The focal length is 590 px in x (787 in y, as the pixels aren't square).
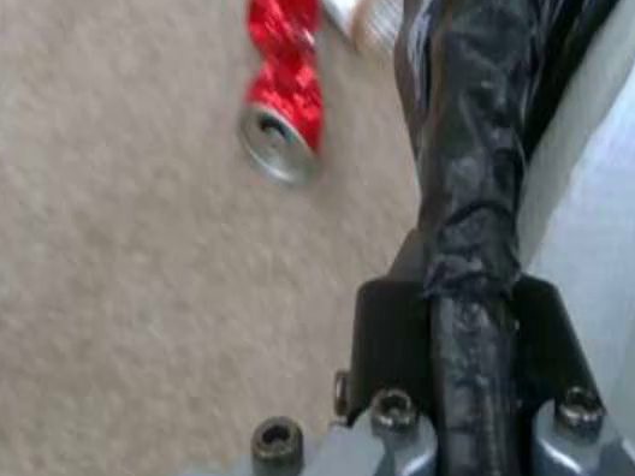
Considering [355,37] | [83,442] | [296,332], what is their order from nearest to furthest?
[83,442] → [296,332] → [355,37]

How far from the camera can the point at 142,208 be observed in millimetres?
376

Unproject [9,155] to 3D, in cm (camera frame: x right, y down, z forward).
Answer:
(-18.2, -3.6, 37.6)

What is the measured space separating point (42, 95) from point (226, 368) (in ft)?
0.610

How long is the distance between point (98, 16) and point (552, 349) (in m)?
0.414

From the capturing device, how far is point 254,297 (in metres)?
0.361

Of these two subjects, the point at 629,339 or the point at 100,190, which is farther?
the point at 100,190

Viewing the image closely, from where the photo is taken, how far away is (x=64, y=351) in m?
0.326

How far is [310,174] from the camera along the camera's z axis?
407 mm

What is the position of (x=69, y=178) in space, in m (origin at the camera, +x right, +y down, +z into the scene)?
(-0.148, -0.026, 0.377)

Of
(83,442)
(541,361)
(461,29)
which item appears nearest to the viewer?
(541,361)

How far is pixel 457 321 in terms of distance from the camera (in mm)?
101

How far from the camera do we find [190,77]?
1.419ft

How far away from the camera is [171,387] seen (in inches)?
12.84

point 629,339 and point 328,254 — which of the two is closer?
point 629,339

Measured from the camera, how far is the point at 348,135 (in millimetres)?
435

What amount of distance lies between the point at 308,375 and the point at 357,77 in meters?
0.200

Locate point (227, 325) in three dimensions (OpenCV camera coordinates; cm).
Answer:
(-5.1, 3.8, 34.9)

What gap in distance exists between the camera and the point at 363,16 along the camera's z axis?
45.4 cm

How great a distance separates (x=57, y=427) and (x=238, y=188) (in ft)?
0.498

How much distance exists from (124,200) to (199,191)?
0.044 m

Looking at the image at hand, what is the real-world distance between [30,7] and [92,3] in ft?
0.127

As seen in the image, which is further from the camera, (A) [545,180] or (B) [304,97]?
(B) [304,97]
